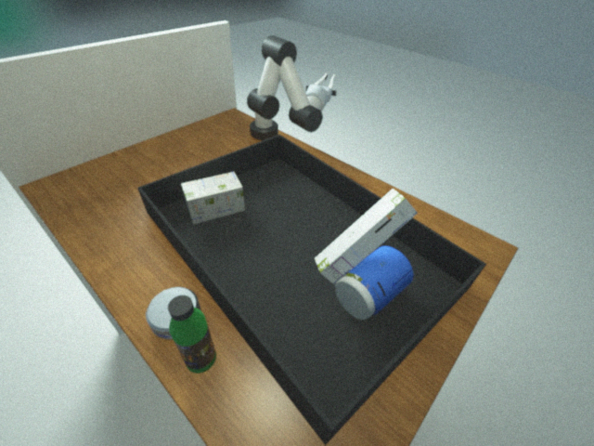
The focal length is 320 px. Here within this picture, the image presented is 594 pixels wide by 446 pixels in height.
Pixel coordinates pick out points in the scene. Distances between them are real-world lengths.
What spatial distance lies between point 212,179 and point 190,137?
35.7 centimetres

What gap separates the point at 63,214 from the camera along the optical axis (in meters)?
0.733

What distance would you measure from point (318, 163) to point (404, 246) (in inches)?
11.53

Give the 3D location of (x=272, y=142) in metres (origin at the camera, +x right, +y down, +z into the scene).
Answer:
(-0.069, -0.224, 0.882)

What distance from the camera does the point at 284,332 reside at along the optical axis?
53.9 cm

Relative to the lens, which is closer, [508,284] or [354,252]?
[354,252]

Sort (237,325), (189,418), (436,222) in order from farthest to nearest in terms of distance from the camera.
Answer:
(436,222) > (237,325) > (189,418)

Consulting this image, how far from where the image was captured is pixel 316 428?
42.2cm

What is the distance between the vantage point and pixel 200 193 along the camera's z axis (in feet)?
2.261

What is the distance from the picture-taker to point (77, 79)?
2.562ft

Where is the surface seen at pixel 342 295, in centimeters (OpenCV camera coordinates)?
(8.1, 12.8, 55.5)

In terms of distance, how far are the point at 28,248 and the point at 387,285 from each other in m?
1.904

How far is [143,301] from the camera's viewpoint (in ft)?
1.888

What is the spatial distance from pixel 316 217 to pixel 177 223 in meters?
0.318

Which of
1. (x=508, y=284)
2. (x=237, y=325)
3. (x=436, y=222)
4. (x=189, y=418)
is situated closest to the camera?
(x=189, y=418)

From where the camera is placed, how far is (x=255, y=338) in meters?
0.465

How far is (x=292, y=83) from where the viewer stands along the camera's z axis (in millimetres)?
901

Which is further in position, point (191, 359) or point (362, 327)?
point (362, 327)

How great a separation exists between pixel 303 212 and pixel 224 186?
0.194m

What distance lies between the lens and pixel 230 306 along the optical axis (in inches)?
19.62

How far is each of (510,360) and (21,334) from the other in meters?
2.025

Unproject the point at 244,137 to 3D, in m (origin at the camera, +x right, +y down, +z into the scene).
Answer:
(-0.169, -0.273, 1.019)

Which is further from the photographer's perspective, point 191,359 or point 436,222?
point 436,222
